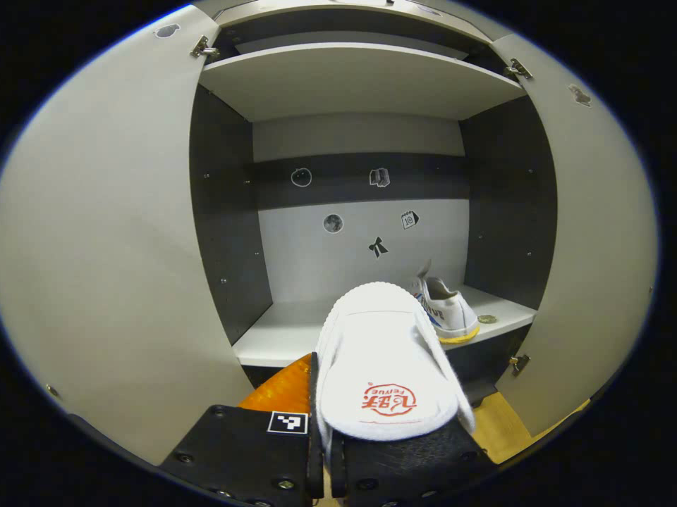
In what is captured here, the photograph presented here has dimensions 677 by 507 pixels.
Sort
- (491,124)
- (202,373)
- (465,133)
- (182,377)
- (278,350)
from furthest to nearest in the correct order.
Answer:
(465,133) → (491,124) → (278,350) → (202,373) → (182,377)

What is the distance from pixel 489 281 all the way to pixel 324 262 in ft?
1.283

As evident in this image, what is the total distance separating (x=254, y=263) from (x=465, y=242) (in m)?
0.517

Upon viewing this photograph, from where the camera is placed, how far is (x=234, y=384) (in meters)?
0.220

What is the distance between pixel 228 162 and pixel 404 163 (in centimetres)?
37.4

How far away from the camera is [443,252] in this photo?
53.7cm

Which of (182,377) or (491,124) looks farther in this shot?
(491,124)

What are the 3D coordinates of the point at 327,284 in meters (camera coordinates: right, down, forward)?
(-0.026, 0.084, 0.538)

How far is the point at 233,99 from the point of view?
0.924 ft

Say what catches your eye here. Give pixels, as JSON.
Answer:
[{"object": "white shoe", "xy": [386, 366]}, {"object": "open shoe cabinet", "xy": [362, 78]}]

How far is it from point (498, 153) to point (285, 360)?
556 millimetres

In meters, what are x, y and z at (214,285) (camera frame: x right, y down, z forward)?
(-0.158, 0.046, 0.255)

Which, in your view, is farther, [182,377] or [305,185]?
[305,185]

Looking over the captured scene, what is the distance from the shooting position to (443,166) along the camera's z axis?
475 mm

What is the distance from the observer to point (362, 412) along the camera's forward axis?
0.232 ft

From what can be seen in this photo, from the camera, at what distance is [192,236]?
196 mm

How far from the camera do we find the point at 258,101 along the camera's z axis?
0.314 metres

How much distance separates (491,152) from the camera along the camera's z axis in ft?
1.155
